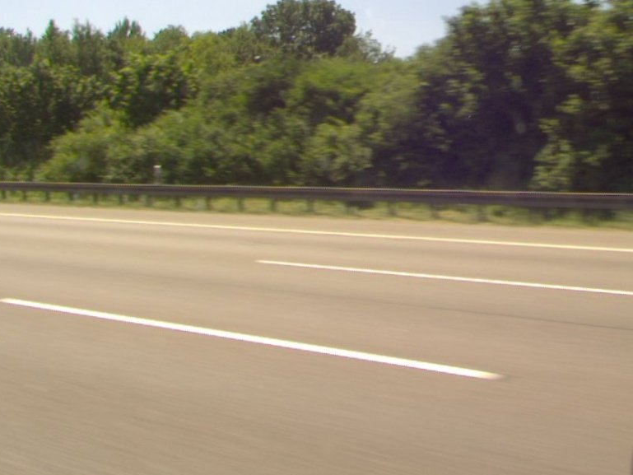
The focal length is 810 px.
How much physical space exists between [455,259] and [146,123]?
28.1 m

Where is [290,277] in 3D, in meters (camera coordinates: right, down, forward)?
(-0.30, 0.47, 10.64)

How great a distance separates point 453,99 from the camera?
2809 cm

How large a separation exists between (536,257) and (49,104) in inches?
1431

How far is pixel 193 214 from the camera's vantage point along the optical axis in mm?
22884

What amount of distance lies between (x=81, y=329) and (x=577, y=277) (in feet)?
19.0

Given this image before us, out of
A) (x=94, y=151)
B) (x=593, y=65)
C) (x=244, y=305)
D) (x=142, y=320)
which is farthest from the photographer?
(x=94, y=151)

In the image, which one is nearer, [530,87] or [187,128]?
[530,87]

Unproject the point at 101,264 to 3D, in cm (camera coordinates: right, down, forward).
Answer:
(-299, 34, 1225)

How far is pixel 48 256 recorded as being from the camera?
13.4 meters

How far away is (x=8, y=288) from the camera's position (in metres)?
10.2

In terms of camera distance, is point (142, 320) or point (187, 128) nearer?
point (142, 320)

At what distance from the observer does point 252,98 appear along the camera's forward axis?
3305 centimetres

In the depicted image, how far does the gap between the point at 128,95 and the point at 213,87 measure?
17.5 ft

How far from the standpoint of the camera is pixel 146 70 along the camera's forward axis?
38660mm

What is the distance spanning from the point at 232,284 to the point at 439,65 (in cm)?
1838

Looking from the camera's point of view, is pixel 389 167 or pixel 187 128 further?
pixel 187 128

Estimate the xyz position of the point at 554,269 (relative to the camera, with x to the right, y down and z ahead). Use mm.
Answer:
(3194, 435, 10608)

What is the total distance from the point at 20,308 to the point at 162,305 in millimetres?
1356

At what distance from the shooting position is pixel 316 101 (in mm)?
30343

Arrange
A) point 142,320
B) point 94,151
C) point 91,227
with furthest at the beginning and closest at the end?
point 94,151
point 91,227
point 142,320

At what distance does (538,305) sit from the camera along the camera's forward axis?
26.6 ft

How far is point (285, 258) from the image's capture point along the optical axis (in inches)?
489
